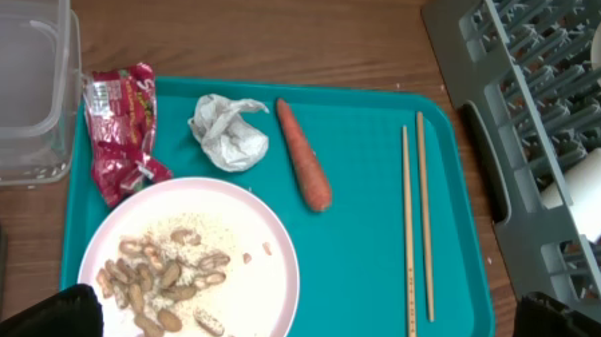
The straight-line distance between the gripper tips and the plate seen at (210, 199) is 32.7 cm.
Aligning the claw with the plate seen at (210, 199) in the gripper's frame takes 9.2 cm left and 14.6 cm down.
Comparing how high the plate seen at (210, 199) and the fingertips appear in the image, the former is higher.
